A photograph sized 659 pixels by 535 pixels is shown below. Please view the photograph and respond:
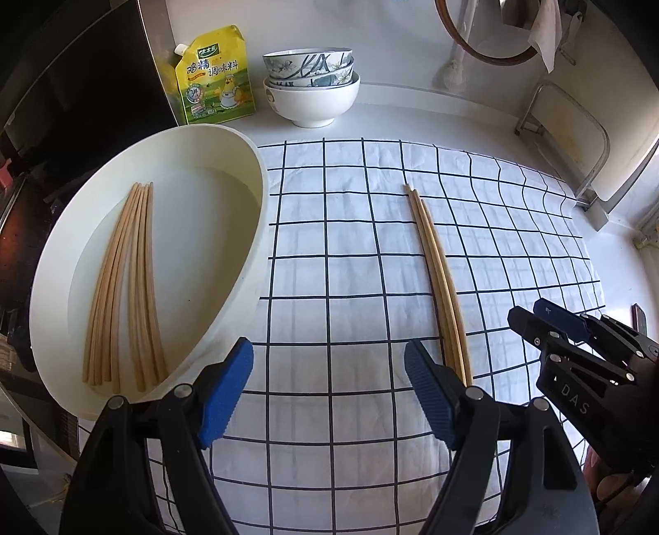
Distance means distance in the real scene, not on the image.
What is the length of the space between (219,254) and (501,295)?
26.4 centimetres

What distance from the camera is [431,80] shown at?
1.052 ft

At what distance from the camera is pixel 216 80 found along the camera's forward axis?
0.939 ft

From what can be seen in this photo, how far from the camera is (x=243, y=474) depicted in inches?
5.42

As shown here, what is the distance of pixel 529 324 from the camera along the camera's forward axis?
12.5cm

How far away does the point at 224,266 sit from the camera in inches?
7.51

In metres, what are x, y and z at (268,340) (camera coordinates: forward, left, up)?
(0.188, 0.047, -0.050)

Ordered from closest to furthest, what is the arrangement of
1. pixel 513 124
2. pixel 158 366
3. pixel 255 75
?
1. pixel 158 366
2. pixel 255 75
3. pixel 513 124

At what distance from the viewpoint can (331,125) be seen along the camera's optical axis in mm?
328

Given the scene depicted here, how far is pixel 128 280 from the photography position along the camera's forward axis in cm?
18.2

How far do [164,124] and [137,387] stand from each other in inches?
15.24

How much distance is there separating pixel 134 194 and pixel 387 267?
302mm

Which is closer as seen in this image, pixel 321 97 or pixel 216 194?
pixel 216 194

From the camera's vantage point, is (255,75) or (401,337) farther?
(255,75)

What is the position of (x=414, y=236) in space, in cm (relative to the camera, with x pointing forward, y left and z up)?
(23.3, -8.3, 3.8)

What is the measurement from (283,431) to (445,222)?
24.7 centimetres

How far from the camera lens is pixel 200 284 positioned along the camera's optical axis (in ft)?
0.602

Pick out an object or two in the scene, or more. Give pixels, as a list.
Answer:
- white basin (251,246)
